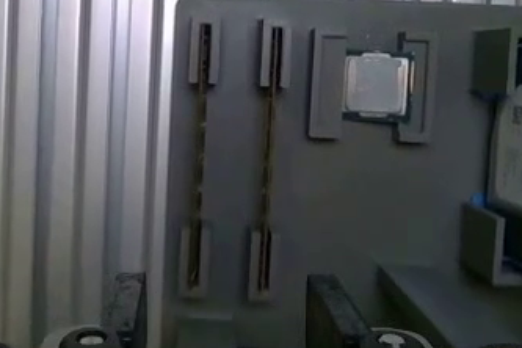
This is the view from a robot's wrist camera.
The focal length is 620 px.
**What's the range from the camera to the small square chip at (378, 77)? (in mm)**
322mm.

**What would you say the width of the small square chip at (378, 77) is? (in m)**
0.033m.

